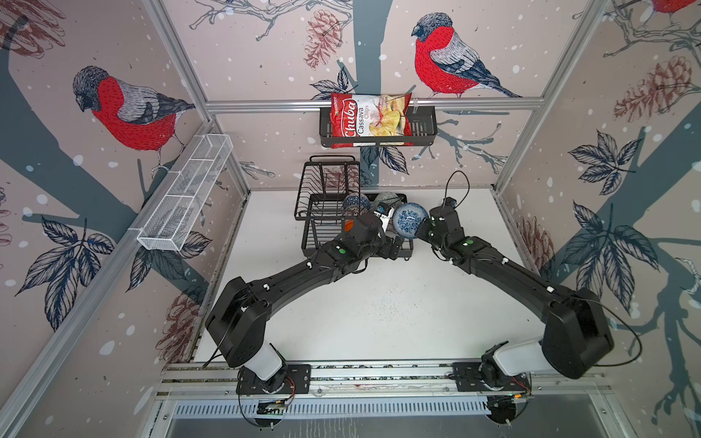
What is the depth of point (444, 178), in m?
1.265
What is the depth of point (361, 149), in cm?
115.0
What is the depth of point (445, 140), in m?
1.121
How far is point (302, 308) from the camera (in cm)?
87.5
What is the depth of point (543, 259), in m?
0.989
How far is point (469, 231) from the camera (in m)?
1.099
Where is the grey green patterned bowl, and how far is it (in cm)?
(387, 197), 112.9 cm
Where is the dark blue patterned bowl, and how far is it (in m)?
(356, 202), 1.140 m
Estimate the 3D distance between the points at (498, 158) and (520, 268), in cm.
79.8
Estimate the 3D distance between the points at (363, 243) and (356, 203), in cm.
51.8
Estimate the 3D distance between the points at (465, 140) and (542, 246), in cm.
50.7
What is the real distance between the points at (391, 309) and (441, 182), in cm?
68.4
